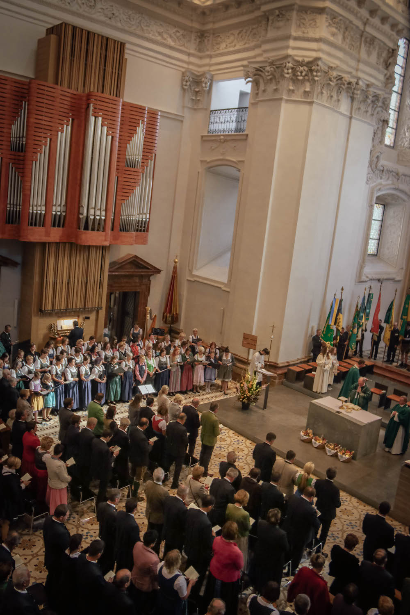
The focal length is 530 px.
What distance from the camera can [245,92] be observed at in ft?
60.1

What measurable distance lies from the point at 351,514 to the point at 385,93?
1294 centimetres

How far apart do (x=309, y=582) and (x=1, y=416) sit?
666cm

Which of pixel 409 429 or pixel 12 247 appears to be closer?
pixel 409 429

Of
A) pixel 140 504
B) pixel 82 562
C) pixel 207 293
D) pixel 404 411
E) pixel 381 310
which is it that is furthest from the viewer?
pixel 381 310

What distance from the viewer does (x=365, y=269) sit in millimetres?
19203

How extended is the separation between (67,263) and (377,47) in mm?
11145

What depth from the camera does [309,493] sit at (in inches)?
263

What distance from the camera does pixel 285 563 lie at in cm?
721

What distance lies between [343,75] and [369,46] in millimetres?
1665

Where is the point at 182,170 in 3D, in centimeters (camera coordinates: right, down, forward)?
(-73, -451, 1733)

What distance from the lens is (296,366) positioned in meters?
15.6

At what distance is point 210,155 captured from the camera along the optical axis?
16766mm

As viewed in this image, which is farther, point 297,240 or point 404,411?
point 297,240

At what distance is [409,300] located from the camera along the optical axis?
17.6m

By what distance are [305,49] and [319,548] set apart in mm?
12269

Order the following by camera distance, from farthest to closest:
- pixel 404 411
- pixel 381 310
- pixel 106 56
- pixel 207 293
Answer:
pixel 381 310 > pixel 207 293 > pixel 106 56 > pixel 404 411

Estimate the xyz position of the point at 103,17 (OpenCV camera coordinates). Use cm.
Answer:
(-278, -790, 1438)

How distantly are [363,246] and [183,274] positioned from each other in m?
6.49

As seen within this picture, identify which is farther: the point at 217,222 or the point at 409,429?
the point at 217,222

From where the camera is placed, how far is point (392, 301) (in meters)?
17.8

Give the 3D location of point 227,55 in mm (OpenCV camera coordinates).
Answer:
(684, -7730, 16156)

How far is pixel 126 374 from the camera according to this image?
12.4 meters
